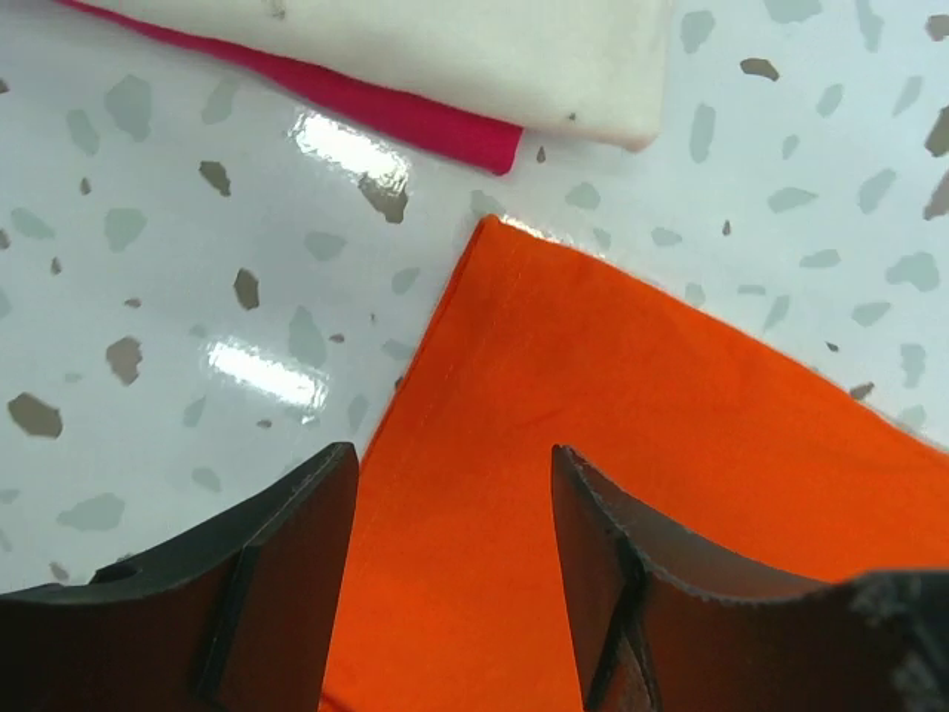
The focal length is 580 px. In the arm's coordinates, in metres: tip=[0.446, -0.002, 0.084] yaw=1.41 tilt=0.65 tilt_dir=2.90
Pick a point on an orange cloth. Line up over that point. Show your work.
Orange cloth: pixel (549, 349)
Spot straight below the gripper: (448, 392)
Offset right in the image ≈ 0.037 m
Offset up in the image ≈ 0.016 m
Image right, in the arm's axes = (cos(yaw), sin(yaw)) = (cos(1.41), sin(1.41)) = (0.160, 0.987)
Image up, in the arm's axes = (-sin(yaw), cos(yaw)) = (-0.987, 0.160)
Move = offset right * image right + offset up * image up = 0.037 * (0.160, 0.987) + 0.016 * (-0.987, 0.160) = (-0.010, 0.039) m
Goal = tip + move = (0.446, -0.002) + (-0.010, 0.039) = (0.436, 0.037) m
Distance to move = sqrt((-0.010)^2 + 0.039^2) = 0.040 m
Already lined up (within 0.02 m)? 0.040 >= 0.02, so no
